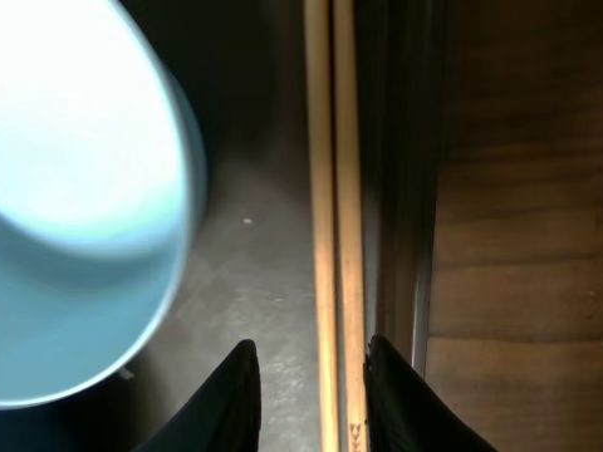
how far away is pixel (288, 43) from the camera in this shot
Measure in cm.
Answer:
It's about 12.8cm away.
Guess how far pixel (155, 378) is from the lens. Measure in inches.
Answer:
Pixel (155, 378) sits about 6.2in away.
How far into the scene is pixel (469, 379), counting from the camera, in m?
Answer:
Looks like 0.149m.
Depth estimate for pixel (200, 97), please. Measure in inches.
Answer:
It's about 5.3in away.
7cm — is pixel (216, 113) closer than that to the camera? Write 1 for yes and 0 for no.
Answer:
0
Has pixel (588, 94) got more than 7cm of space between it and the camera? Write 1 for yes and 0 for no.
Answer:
1
